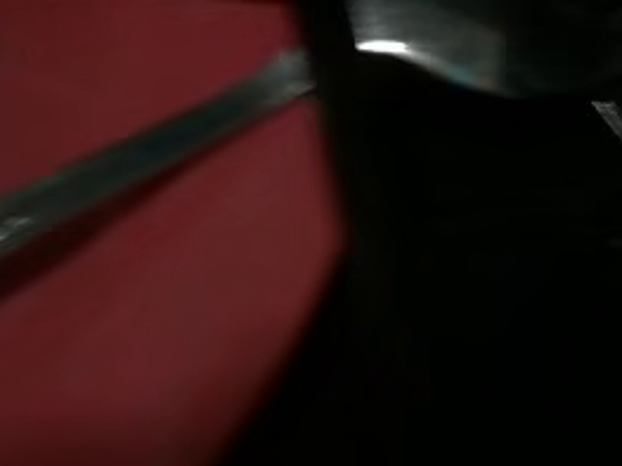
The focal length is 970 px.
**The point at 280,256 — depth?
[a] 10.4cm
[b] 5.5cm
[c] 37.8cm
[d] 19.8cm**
a

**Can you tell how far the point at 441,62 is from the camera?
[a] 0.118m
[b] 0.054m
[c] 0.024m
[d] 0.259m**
a

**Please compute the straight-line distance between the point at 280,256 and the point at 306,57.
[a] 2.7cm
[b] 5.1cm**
a

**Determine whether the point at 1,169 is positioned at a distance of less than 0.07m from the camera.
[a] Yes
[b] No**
b

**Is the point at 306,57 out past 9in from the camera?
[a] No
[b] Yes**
a

